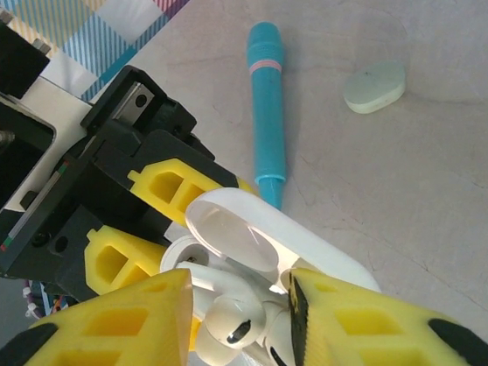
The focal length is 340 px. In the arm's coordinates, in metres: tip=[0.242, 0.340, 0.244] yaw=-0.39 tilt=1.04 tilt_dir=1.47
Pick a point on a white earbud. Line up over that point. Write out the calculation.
White earbud: pixel (234, 325)
Going straight down, the gripper lands at: (244, 288)
Offset right in the picture ≈ -0.003 m
Offset up in the picture ≈ -0.010 m
Picture right, in the arm's axes = (cos(yaw), sin(yaw)) = (cos(-0.39), sin(-0.39)) = (0.925, -0.380)
Picture up, in the arm's axes = (-sin(yaw), cos(yaw)) = (0.380, 0.925)
Move = offset right × picture right + offset up × picture up = -0.003 × (0.925, -0.380) + (-0.010) × (0.380, 0.925) = (-0.007, -0.008) m
Goal = tip + move = (0.242, 0.340) + (-0.007, -0.008) = (0.235, 0.332) m
Length of the move = √((-0.007)² + (-0.008)²) = 0.011 m
Lined up to begin with (within 0.02 m)? 0.011 < 0.02, so yes
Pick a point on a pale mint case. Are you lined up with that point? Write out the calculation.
Pale mint case: pixel (376, 88)
Going straight down, the gripper lands at: (244, 288)
Offset right in the picture ≈ 0.052 m
Offset up in the picture ≈ 0.201 m
Picture right, in the arm's axes = (cos(yaw), sin(yaw)) = (cos(-0.39), sin(-0.39)) = (0.925, -0.380)
Picture up, in the arm's axes = (-sin(yaw), cos(yaw)) = (0.380, 0.925)
Move = offset right × picture right + offset up × picture up = 0.052 × (0.925, -0.380) + 0.201 × (0.380, 0.925) = (0.124, 0.166) m
Goal = tip + move = (0.242, 0.340) + (0.124, 0.166) = (0.366, 0.506) m
Length of the move = √(0.124² + 0.166²) = 0.207 m
Lined up (within 0.02 m)? 0.207 ≥ 0.02, so no
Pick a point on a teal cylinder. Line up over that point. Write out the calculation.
Teal cylinder: pixel (265, 113)
Going straight down, the gripper lands at: (244, 288)
Offset right in the picture ≈ -0.060 m (measured parallel to the ground, though from here the point appears right of the landing spot)
Offset up in the picture ≈ 0.208 m
Picture right, in the arm's axes = (cos(yaw), sin(yaw)) = (cos(-0.39), sin(-0.39)) = (0.925, -0.380)
Picture up, in the arm's axes = (-sin(yaw), cos(yaw)) = (0.380, 0.925)
Move = offset right × picture right + offset up × picture up = -0.060 × (0.925, -0.380) + 0.208 × (0.380, 0.925) = (0.024, 0.215) m
Goal = tip + move = (0.242, 0.340) + (0.024, 0.215) = (0.266, 0.555) m
Length of the move = √(0.024² + 0.215²) = 0.216 m
Lined up to begin with (within 0.02 m)? 0.216 ≥ 0.02, so no
